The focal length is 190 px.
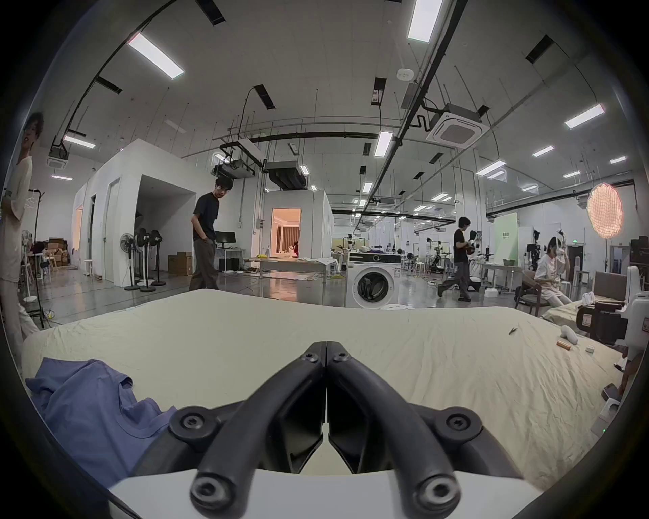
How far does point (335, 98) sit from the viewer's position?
13.902ft

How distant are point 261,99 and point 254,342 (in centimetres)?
640.5

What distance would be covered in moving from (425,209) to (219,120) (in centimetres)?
916.1

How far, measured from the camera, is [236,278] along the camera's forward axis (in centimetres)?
475.7

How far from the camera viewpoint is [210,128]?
5.128 m

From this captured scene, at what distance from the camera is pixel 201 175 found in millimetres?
4516

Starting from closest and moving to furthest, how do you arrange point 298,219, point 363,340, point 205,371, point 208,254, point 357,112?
point 205,371
point 363,340
point 208,254
point 357,112
point 298,219

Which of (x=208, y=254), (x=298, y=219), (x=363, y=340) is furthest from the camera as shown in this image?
(x=298, y=219)

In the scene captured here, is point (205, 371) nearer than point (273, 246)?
Yes

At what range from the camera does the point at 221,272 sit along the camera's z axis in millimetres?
5439

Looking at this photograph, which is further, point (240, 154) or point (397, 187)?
point (397, 187)

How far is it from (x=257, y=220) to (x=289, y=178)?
6.354 feet

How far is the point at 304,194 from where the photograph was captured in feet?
22.671

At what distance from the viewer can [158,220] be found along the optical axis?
4452 mm

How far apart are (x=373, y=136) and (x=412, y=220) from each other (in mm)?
4771

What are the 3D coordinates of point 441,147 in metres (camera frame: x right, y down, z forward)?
(4.687, -4.531, 5.932)

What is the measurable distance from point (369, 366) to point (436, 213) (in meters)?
9.291

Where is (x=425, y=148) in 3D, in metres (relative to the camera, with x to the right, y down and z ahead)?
(4.038, -4.522, 6.199)

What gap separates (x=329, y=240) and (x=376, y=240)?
1.980 meters

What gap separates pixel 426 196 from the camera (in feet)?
25.596

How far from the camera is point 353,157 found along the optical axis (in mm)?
7762

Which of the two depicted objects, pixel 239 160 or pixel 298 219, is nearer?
pixel 239 160

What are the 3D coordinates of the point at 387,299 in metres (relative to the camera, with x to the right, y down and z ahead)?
(0.692, 0.436, 2.020)
